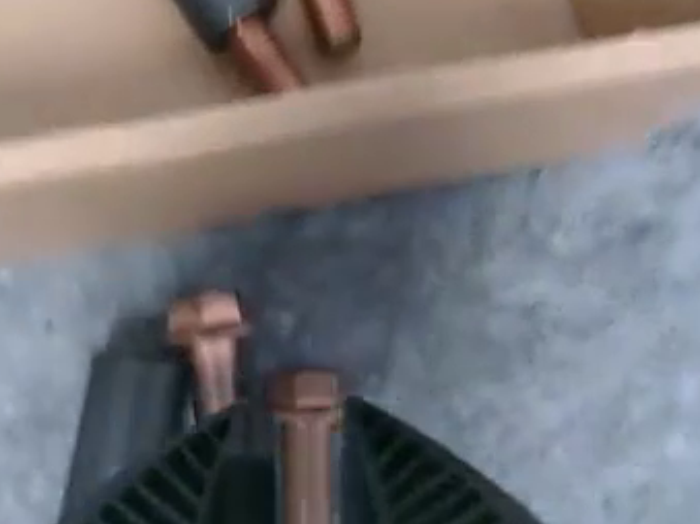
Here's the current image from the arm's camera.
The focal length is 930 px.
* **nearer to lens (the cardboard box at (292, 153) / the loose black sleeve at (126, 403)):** the cardboard box
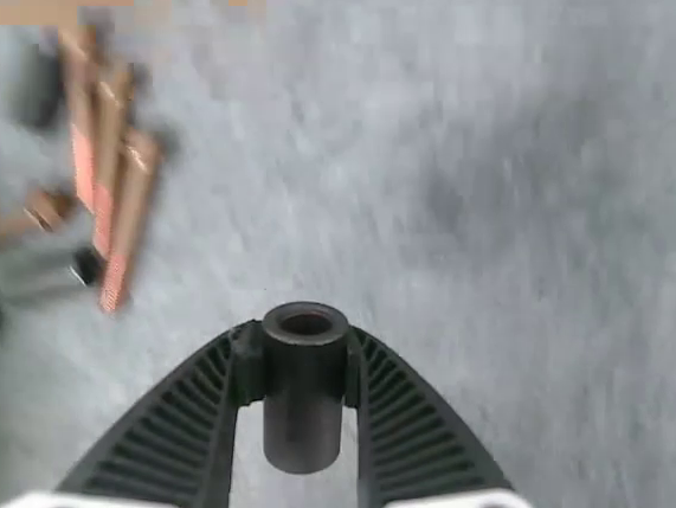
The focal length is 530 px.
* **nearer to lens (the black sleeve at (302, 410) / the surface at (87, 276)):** the black sleeve at (302, 410)
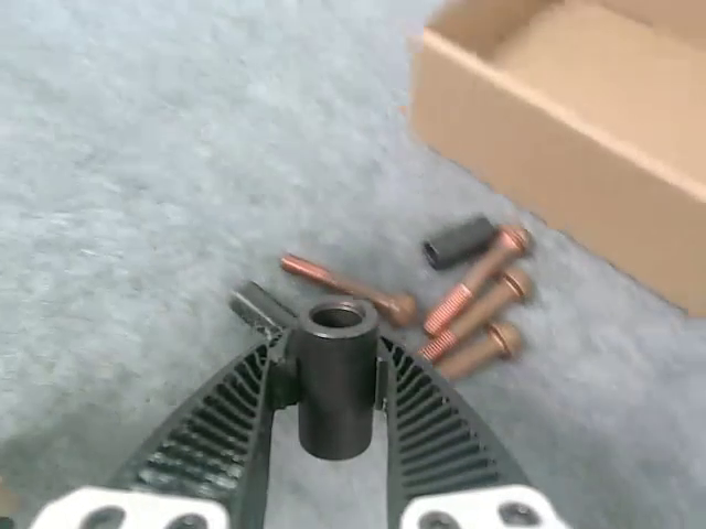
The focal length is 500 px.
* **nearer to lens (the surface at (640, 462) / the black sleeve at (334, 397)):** the black sleeve at (334, 397)
